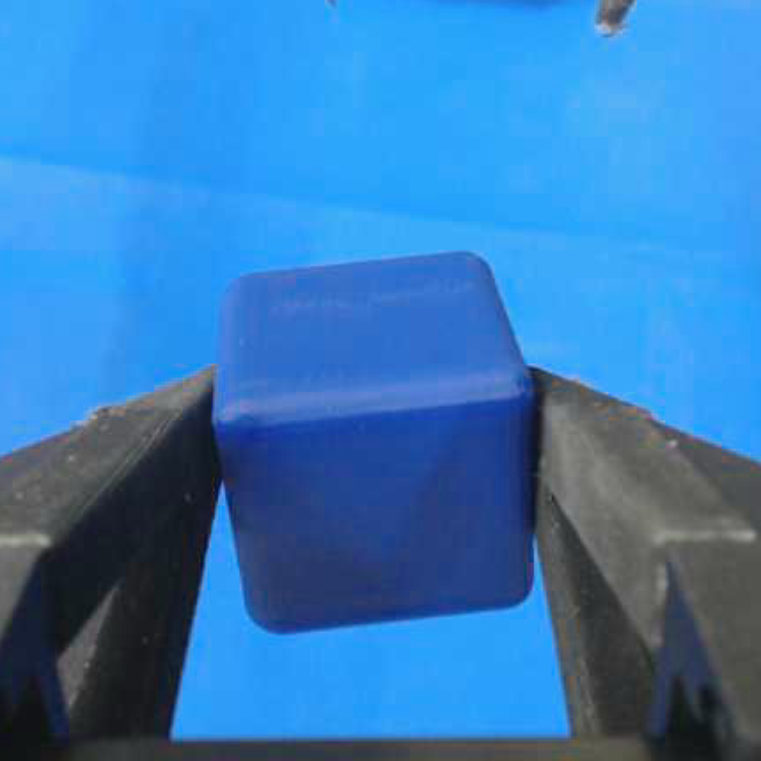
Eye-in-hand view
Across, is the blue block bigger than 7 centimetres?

No.

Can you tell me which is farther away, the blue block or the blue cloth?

The blue cloth.

